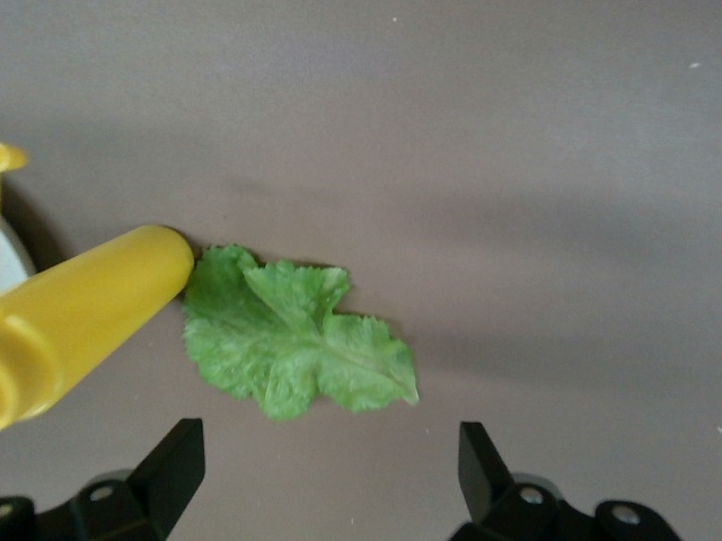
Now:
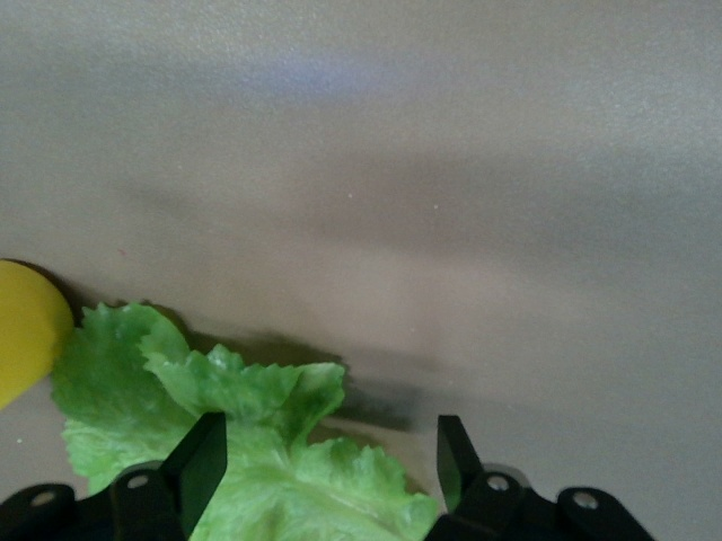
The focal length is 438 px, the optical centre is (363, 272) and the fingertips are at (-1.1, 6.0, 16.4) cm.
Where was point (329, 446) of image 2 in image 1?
[344, 318]
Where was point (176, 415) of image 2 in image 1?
[254, 309]
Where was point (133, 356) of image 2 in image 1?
[232, 274]
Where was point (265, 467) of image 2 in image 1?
[307, 341]
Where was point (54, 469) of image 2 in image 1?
[176, 360]
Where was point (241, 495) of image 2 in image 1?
[296, 354]
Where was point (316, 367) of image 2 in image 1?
[331, 271]
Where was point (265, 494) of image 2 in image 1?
[309, 354]
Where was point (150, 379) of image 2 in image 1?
[240, 286]
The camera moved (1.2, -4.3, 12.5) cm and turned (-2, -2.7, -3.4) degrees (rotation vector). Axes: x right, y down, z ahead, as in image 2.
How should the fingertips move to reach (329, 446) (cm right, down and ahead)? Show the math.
Same point in image 1: (344, 318)
Lens distortion: small
Corrected for the turn = (344, 318) rotated by (2, 2.7, 3.4) degrees = (362, 302)
Disparity in y = 302 - 446 = -144 px
Pixels from centre = 302 - 272 = 30 px
Depth = (focal length * move down - pixels from centre * move ahead) / disparity = (438 * (-4.3) - 30 * 12.5) / (-144) = (-1883.4 - 375) / (-144) = -2258.4 / (-144) = 15.7 cm
Right of the camera = (x - centre x) * depth / focal length = (329 - 363) * 15.7 / 438 = -1.2 cm
Down from the camera = (y - centre y) * depth / focal length = (446 - 272) * 15.7 / 438 = 6.2 cm
From the fingertips = (right, down, depth) - fingertips = (-1.2, 6.2, 15.7) - (-1.1, 6.0, 16.4) = (-0.1, 0.2, -0.7) cm
Is that point where the fingertips would close? yes
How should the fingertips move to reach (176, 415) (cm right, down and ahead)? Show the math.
Same point in image 1: (254, 309)
Lens distortion: small
Corrected for the turn = (254, 309) rotated by (2, 2.7, 3.4) degrees = (274, 288)
Disparity in y = 288 - 415 = -127 px
Pixels from centre = 288 - 272 = 16 px
Depth = (focal length * move down - pixels from centre * move ahead) / disparity = (438 * (-4.3) - 16 * 12.5) / (-127) = (-1883.4 - 200) / (-127) = -2083.4 / (-127) = 16.4 cm
Right of the camera = (x - centre x) * depth / focal length = (176 - 363) * 16.4 / 438 = -7.0 cm
Down from the camera = (y - centre y) * depth / focal length = (415 - 272) * 16.4 / 438 = 5.4 cm
From the fingertips = (right, down, depth) - fingertips = (-7.0, 5.4, 16.4) - (-1.1, 6.0, 16.4) = (-5.9, -0.6, 0.0) cm
Is that point where the fingertips would close? no
